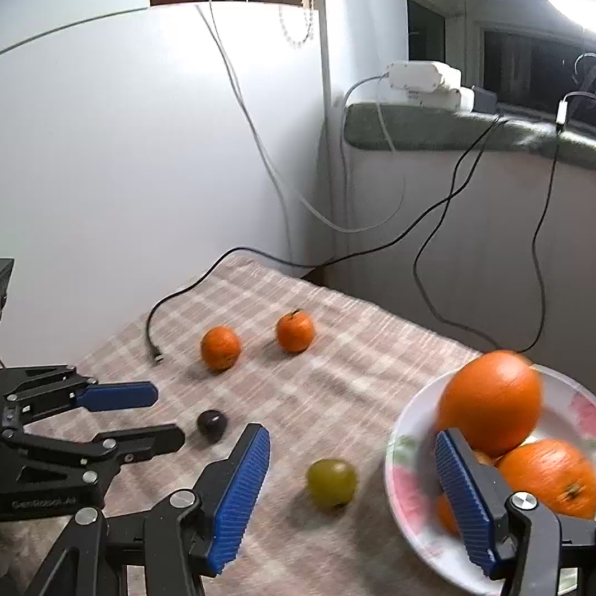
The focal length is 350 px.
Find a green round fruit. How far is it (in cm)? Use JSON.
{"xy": [330, 477], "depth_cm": 20.0}
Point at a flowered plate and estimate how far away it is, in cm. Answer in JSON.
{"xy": [575, 416], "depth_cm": 22.0}
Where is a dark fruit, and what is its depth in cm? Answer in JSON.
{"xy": [212, 422], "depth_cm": 24.8}
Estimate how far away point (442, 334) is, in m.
0.662
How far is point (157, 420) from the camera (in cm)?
26.1
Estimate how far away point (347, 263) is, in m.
0.713
